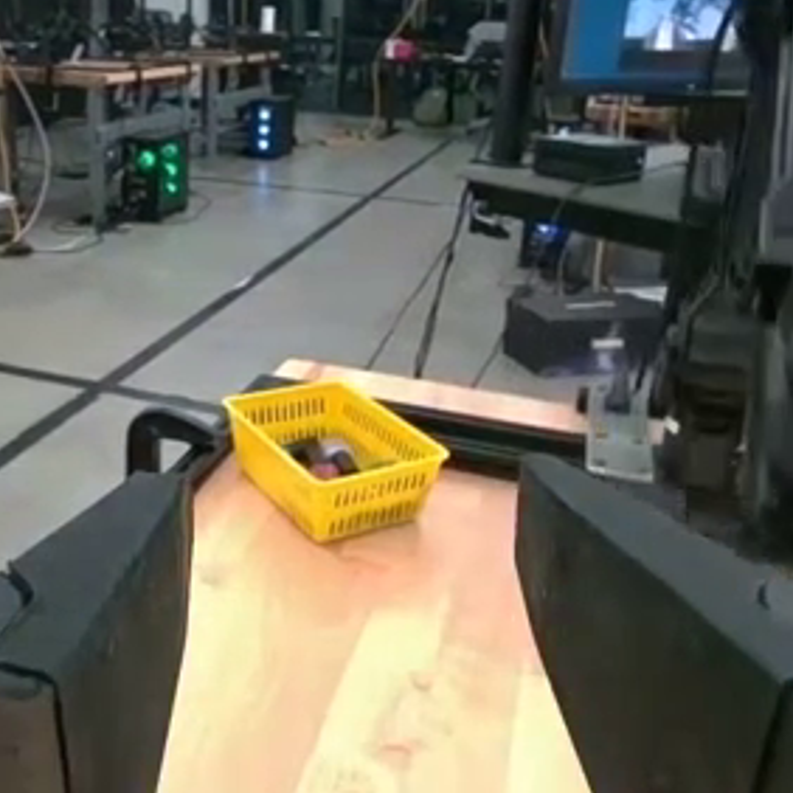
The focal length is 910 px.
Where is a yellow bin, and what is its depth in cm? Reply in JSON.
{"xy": [336, 507], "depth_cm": 62.0}
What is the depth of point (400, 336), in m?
3.54
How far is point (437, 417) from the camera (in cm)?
80.2
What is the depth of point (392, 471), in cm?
62.8
